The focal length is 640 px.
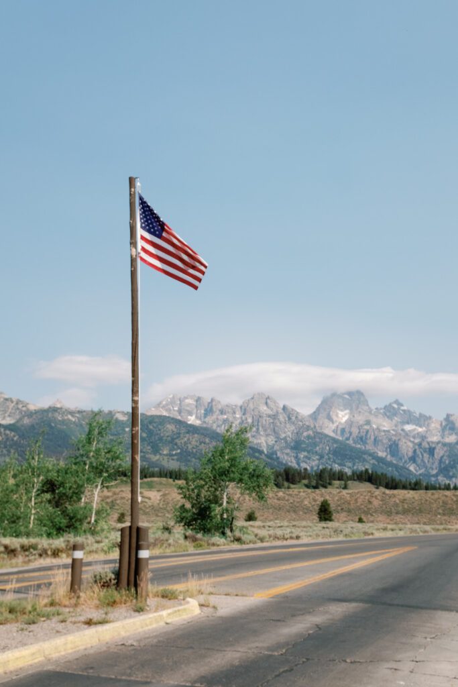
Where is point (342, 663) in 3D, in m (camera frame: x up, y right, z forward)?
(-3.95, 1.41, 7.88)

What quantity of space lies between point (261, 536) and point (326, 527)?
2231 centimetres

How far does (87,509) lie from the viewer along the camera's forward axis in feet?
147

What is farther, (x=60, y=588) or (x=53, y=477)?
(x=53, y=477)

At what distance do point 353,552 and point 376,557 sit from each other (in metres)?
3.27

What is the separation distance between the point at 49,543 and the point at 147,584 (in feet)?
68.6

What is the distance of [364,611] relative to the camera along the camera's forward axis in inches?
490

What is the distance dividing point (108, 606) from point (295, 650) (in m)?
3.80

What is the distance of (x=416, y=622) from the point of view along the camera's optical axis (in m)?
11.2

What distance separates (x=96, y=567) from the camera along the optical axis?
771 inches

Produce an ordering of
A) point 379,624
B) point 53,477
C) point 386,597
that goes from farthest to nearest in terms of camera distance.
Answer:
point 53,477, point 386,597, point 379,624

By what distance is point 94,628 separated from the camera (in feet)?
29.3

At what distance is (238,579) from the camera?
17516 mm

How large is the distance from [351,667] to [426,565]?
60.4ft

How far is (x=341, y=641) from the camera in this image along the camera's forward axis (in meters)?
9.31

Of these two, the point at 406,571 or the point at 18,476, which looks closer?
the point at 406,571

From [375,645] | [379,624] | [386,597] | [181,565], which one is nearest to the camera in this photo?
[375,645]

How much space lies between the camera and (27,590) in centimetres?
1415

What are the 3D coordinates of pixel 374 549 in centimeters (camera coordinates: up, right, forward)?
(-1106, 783, 3425)

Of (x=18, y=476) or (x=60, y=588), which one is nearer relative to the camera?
(x=60, y=588)

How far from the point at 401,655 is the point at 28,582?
10902mm

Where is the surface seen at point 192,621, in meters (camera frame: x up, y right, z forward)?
(-4.66, -0.61, 10.67)

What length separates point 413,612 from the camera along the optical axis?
12469 mm
